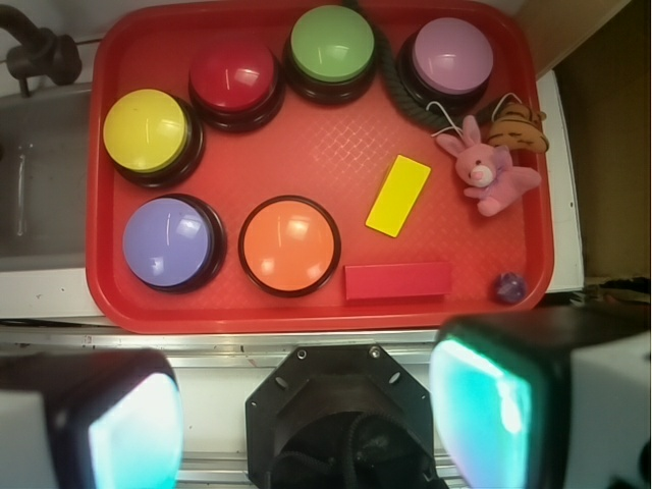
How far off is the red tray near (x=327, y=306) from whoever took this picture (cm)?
approximately 29.1 cm

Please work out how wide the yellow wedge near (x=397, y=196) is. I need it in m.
approximately 0.031 m

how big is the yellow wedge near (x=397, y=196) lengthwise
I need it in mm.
approximately 65 mm

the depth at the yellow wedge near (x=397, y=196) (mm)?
approximately 284 mm

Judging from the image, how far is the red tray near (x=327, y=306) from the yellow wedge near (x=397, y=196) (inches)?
approximately 4.4 in

